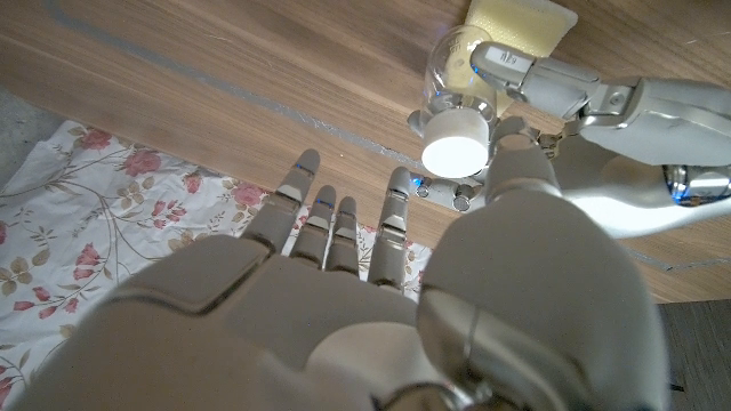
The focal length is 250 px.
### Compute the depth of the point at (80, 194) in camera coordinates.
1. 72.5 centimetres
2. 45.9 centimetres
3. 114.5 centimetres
2. 45.9 centimetres

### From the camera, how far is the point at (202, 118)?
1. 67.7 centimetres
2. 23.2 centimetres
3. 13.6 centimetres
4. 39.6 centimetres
4. 39.6 centimetres

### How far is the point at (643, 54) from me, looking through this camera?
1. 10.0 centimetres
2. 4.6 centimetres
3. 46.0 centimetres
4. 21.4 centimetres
4. 21.4 centimetres

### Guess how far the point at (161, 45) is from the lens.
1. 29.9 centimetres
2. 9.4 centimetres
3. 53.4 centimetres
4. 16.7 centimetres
1. 29.9 centimetres

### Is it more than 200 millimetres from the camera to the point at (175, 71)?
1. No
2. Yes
2. Yes

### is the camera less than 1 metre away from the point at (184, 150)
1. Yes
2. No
1. Yes

